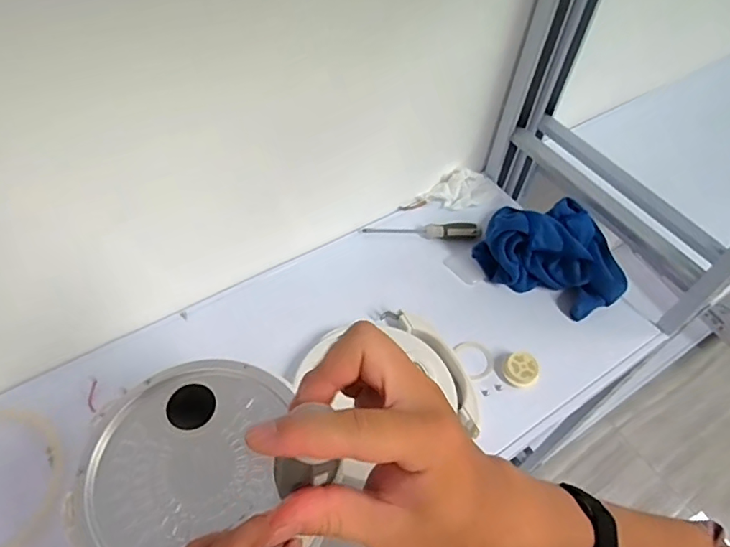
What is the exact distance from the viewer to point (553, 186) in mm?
934

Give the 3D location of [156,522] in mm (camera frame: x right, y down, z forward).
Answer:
(-160, 192, 398)

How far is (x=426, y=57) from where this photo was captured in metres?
0.777

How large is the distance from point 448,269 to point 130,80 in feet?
1.812

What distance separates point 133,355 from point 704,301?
793 mm

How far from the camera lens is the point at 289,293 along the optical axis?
796 millimetres

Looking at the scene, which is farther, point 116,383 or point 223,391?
point 116,383

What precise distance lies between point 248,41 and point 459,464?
2.432 feet

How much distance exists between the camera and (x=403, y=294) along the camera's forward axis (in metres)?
0.806

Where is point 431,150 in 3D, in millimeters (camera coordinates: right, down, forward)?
(111, -205, 863)

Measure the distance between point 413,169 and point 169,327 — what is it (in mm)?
460

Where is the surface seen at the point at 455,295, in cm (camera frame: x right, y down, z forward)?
(14.1, 3.4, 80.4)

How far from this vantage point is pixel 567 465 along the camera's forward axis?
1.776m

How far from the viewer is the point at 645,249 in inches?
29.63

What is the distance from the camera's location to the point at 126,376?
0.669 meters

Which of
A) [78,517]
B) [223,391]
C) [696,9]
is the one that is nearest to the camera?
[78,517]

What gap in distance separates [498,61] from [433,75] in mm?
97

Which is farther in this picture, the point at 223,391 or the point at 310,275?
the point at 310,275

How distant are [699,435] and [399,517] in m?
1.892

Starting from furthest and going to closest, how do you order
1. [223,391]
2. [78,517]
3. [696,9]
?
[696,9] > [223,391] > [78,517]

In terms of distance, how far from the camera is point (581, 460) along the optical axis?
1720 millimetres

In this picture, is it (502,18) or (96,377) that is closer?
(96,377)

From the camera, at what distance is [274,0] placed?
768mm
